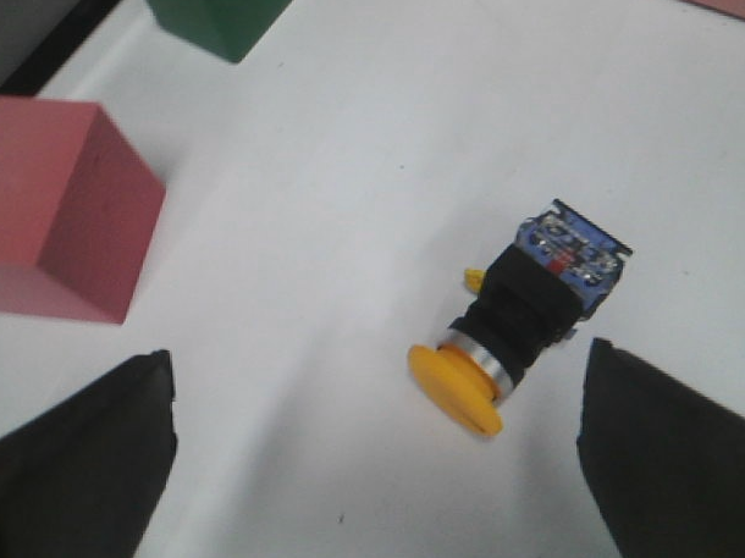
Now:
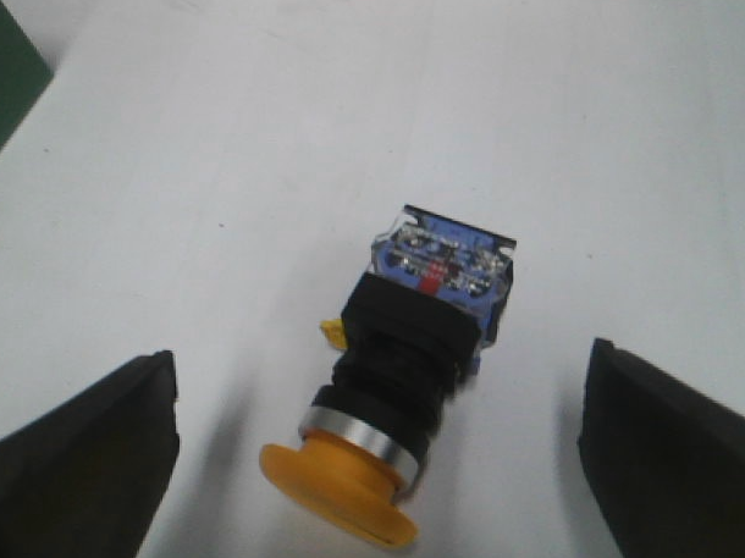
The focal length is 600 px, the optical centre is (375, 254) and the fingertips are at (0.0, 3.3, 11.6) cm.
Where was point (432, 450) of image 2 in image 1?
[526, 380]
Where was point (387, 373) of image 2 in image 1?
[509, 321]
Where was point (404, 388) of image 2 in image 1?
[518, 335]
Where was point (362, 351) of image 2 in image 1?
[493, 300]
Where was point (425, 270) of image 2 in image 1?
[556, 255]
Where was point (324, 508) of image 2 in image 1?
[442, 396]
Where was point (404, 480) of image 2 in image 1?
[501, 394]
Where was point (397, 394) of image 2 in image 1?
[511, 337]
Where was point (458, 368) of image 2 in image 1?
[559, 332]
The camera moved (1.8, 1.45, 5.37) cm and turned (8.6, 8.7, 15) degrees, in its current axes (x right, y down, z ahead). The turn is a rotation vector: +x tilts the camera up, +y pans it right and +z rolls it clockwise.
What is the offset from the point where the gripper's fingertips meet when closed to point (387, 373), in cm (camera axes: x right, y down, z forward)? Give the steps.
In image 1: (509, 321)
Lens distortion: small
Without the rotation = (509, 321) rotated by (-8.6, -8.7, -15) degrees = (443, 385)
Disparity in x = 443 - 387 = 56 px
Pixels from centre = 443 - 375 = 68 px
Depth = (focal length × move right - pixels from centre × move ahead) / disparity = (600 × 1.8 - 68 × 5.37) / 56 = (1080 - 365.16) / 56 = 714.84 / 56 = 12.8 cm
Right of the camera = (x - centre x) × depth / focal length = (387 - 375) × 12.8 / 600 = 0.3 cm
Down from the camera = (y - centre y) × depth / focal length = (373 - 254) × 12.8 / 600 = 2.5 cm
From the fingertips = (right, down, depth) - fingertips = (0.3, 2.5, 12.8) - (0.0, 3.3, 11.6) = (0.3, -0.8, 1.2) cm
Would closing now pinch that exact spot? maybe
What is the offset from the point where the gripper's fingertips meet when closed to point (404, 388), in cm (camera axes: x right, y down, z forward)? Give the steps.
In image 1: (518, 335)
Lens distortion: small
Without the rotation = (518, 335) rotated by (-8.6, -8.7, -15) degrees = (455, 396)
Disparity in x = 455 - 404 = 51 px
Pixels from centre = 455 - 375 = 80 px
Depth = (focal length × move right - pixels from centre × move ahead) / disparity = (600 × 1.8 - 80 × 5.37) / 51 = (1080 - 429.6) / 51 = 650.4 / 51 = 12.8 cm
Right of the camera = (x - centre x) × depth / focal length = (404 - 375) × 12.8 / 600 = 0.6 cm
Down from the camera = (y - centre y) × depth / focal length = (388 - 254) × 12.8 / 600 = 2.9 cm
From the fingertips = (right, down, depth) - fingertips = (0.6, 2.9, 12.8) - (0.0, 3.3, 11.6) = (0.6, -0.4, 1.2) cm
Would closing now pinch that exact spot? maybe
